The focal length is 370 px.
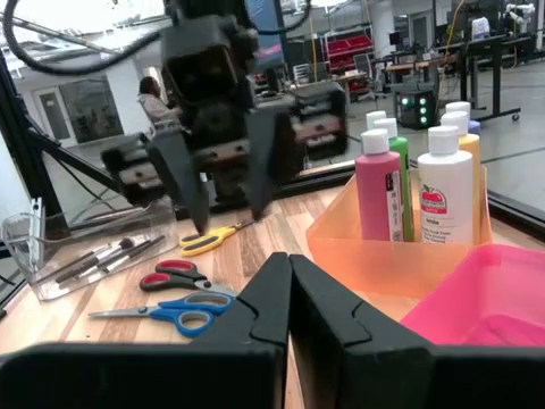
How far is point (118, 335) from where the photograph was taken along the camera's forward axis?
41.8 centimetres

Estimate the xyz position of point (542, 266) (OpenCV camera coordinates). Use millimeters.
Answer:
(225, 52, 317)

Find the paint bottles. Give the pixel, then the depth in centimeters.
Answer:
[445,188], 37.0 centimeters

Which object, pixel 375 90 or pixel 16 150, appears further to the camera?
pixel 375 90

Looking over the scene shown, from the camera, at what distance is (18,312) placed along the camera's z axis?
0.506m

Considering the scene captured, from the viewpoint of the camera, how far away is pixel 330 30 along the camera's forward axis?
14.748ft

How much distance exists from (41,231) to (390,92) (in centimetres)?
482.5

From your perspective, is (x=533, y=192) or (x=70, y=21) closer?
(x=533, y=192)

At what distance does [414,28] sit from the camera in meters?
4.599

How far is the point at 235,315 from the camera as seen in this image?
0.068 metres

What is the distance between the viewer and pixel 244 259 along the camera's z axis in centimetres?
54.5

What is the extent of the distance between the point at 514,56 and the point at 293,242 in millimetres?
6096

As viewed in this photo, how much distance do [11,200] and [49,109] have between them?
4.141ft

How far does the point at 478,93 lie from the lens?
490.3 centimetres

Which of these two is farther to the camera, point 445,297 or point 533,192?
point 533,192

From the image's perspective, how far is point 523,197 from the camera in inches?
102.12

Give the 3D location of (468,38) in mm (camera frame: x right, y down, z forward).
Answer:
(2133, -1815, 4120)

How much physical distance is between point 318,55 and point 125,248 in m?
4.412
